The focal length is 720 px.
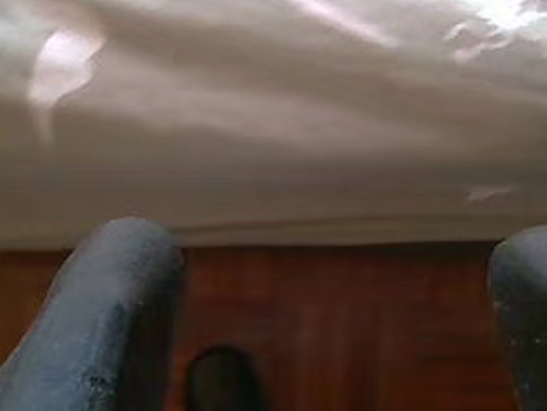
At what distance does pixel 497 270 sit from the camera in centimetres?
10.1

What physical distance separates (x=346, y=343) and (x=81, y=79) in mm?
475

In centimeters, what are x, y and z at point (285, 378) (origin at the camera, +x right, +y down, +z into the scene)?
(1.1, 16.5, 66.3)

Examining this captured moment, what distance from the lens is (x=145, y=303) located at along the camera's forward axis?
3.03 inches

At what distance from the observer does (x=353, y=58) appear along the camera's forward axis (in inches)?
9.68

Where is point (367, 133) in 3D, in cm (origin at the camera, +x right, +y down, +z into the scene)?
(3.4, -2.6, 26.0)

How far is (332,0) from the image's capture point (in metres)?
0.241

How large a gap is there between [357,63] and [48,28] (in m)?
0.107

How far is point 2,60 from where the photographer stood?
247 mm

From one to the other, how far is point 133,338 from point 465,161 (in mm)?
219

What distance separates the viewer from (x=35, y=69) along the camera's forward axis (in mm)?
248

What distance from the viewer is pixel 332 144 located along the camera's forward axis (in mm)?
262

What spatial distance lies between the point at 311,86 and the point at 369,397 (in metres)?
0.482

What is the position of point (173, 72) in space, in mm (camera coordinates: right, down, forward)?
(-35, -46, 249)

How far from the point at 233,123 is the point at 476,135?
0.090m

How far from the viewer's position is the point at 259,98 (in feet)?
0.831

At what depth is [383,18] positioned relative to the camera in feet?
0.794

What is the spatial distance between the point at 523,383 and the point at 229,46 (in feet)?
0.584
